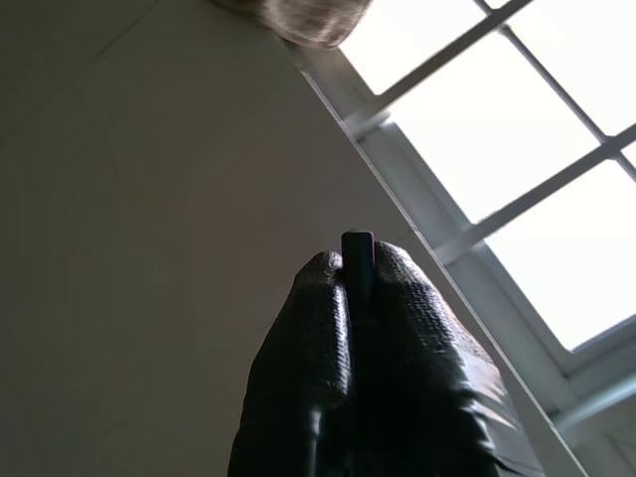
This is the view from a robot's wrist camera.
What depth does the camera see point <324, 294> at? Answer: 0.072 m
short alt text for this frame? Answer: Dark gripper fingers in front of a bright paned window
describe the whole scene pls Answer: The view is tilted, with a plain, dim wall or panel filling the left side and a bright, overexposed paned window at the upper right. Dark gripper fingers come up from the bottom with a thin dark piece between their tips. A blurry brownish-beige object is cut off at the top edge.
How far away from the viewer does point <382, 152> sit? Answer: 0.415 m
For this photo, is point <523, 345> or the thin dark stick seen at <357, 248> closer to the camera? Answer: The thin dark stick seen at <357, 248>
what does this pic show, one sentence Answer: A backlit gripper with a thin dark piece between its fingertips, seen against a shadowy plain surface and a bright window with pale bars.
